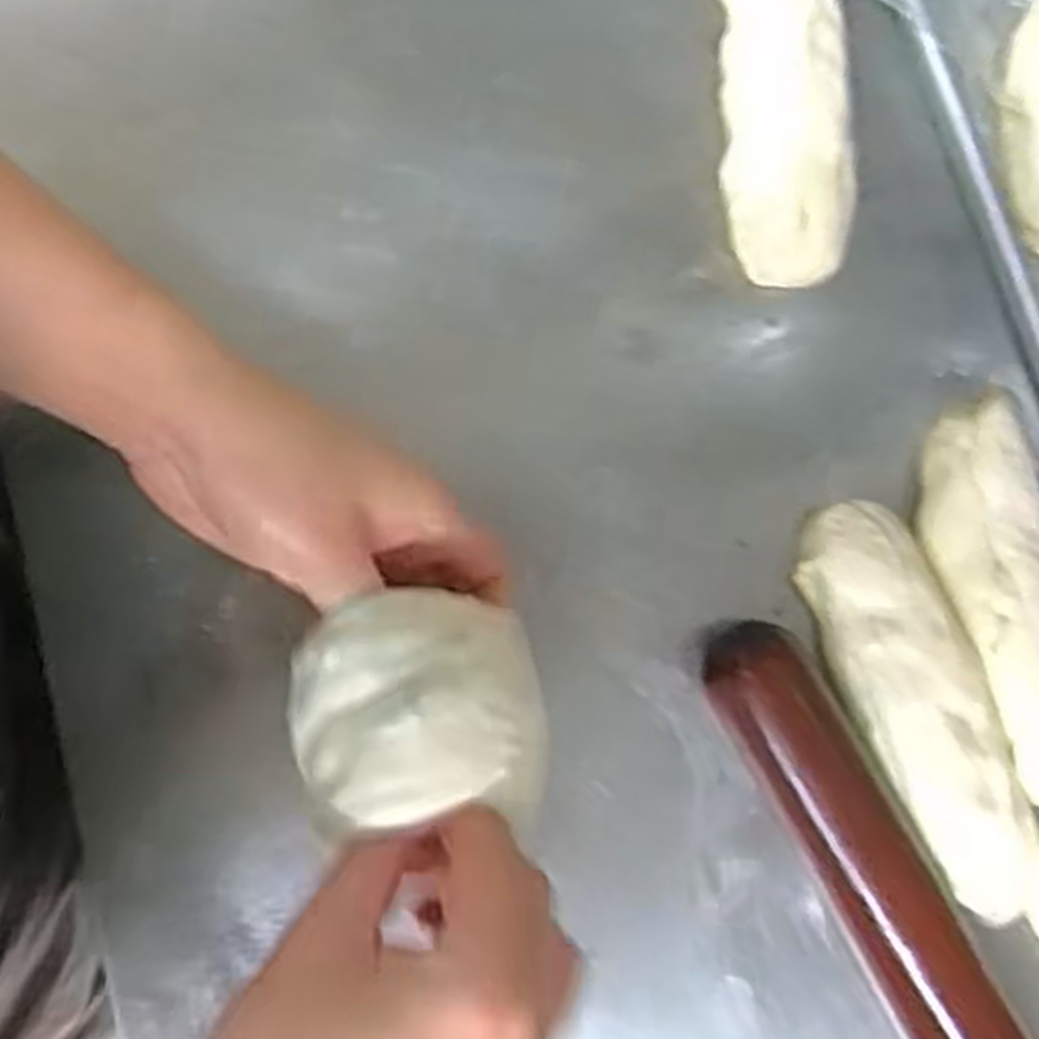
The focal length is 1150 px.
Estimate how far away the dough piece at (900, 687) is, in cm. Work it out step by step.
Opposite edges: (822, 509), (1024, 913)
Actual size ≈ 17.1 cm
Apparent size = √((1024 − 822)² + (913 − 509)²) = 452 px
Depth = focal length × actual size / apparent size = 1150 × 17.1 / 452 = 43.5 cm
